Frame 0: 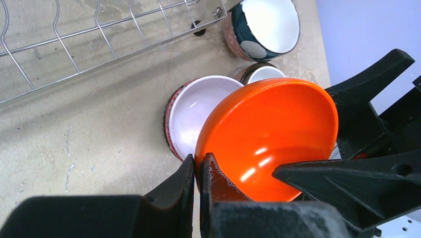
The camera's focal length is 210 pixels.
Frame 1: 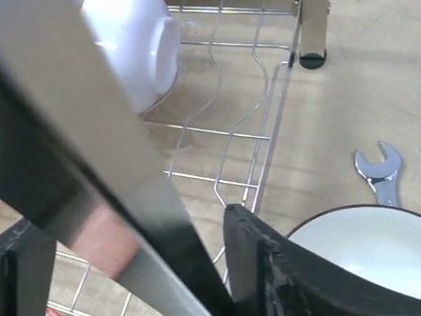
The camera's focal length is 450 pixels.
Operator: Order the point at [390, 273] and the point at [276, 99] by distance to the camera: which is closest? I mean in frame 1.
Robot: The point at [390, 273]
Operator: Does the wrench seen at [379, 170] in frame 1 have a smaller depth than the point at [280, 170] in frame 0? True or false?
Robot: False
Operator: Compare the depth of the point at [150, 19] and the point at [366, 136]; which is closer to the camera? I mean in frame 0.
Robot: The point at [366, 136]
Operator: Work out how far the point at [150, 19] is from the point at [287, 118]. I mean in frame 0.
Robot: 241 millimetres
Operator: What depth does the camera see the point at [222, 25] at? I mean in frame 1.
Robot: 459 millimetres
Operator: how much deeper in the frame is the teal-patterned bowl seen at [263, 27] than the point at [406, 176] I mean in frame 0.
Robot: 176 millimetres
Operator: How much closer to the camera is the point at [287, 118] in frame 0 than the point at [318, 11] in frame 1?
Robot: 197 millimetres
